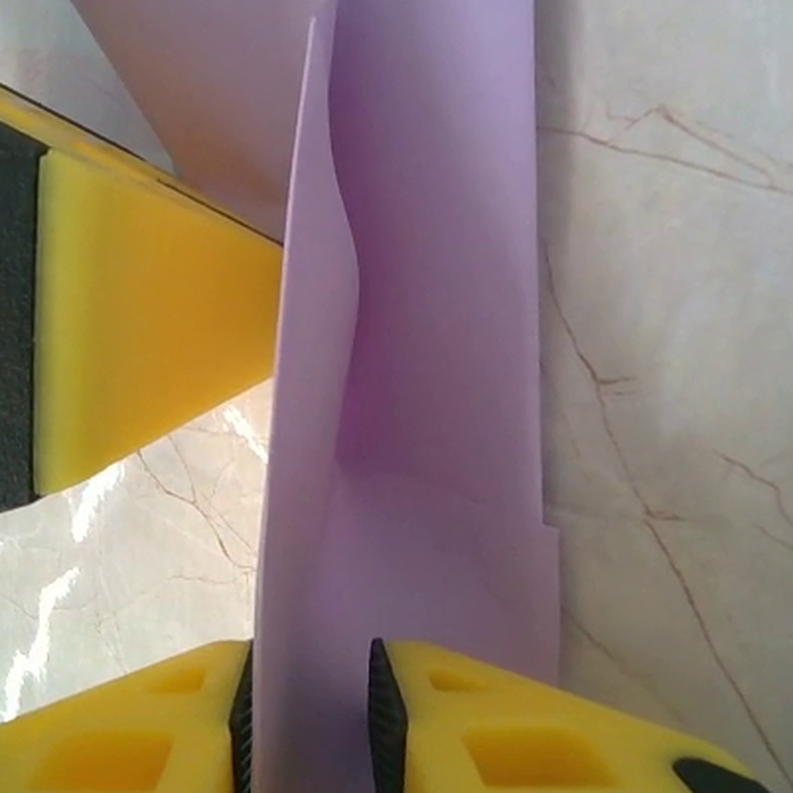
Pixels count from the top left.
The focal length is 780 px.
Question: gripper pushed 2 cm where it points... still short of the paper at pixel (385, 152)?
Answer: yes

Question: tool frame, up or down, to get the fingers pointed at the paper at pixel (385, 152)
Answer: up

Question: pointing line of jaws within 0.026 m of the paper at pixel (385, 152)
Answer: no

